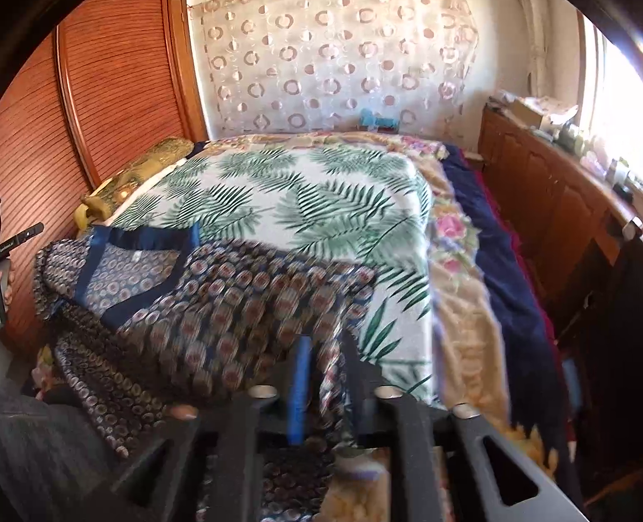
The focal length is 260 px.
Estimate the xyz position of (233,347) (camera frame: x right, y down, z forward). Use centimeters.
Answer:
(-6.5, 6.2, 17.6)

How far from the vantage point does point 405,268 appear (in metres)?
0.240

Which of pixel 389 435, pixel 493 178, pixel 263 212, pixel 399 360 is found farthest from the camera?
pixel 493 178

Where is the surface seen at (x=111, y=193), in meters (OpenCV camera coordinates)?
(-0.425, -0.144, 0.385)

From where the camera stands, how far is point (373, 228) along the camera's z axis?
0.285 m

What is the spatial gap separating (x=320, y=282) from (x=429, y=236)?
1.787 ft

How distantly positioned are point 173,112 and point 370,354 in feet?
4.795

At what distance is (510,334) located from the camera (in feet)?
1.375

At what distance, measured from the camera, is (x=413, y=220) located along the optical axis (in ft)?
0.950

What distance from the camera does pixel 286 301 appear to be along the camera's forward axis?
0.194 metres

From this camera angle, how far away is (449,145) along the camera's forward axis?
1.248m

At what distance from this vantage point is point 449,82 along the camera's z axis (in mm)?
1476

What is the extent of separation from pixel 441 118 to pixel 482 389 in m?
2.034

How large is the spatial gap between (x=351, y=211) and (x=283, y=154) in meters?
0.236

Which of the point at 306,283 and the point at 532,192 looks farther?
the point at 532,192

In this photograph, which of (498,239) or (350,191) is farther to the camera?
(498,239)

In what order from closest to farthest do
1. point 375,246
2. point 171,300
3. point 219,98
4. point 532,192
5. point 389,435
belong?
point 389,435 < point 171,300 < point 375,246 < point 532,192 < point 219,98

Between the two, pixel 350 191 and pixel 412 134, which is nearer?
pixel 350 191

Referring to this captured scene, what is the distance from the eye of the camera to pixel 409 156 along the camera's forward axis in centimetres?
107.5

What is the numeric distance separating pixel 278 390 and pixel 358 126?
2.154 metres

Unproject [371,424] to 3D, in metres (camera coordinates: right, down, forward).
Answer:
(0.014, 0.047, 0.064)

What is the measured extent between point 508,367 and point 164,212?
676 millimetres

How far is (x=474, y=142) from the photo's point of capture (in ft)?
5.763
